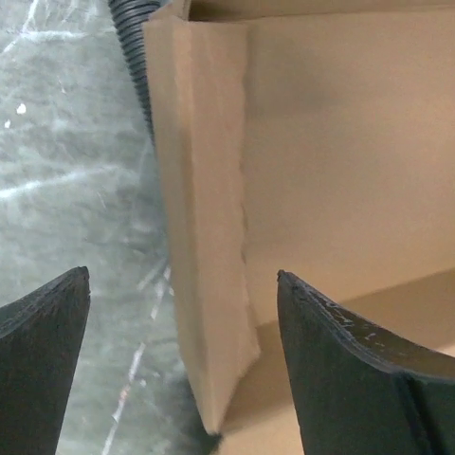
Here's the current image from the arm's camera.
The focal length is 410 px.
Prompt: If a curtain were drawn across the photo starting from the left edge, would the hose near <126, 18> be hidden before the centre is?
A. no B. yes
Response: B. yes

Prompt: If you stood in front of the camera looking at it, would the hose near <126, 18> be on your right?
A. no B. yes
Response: B. yes

